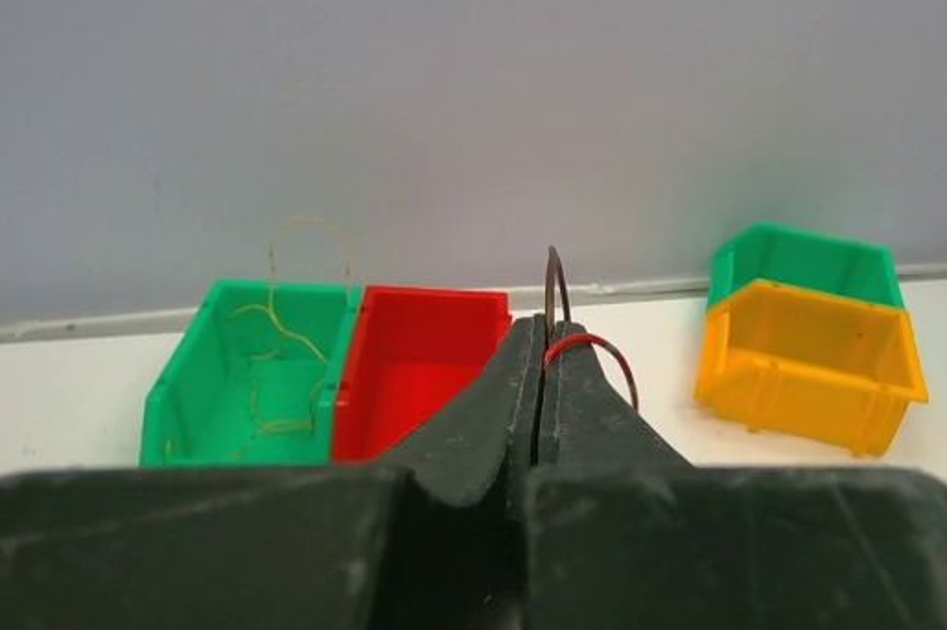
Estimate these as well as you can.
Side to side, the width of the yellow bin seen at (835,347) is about eighteen centimetres.
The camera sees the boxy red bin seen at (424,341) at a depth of sixty-two centimetres.
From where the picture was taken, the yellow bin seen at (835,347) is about sixty-eight centimetres away.
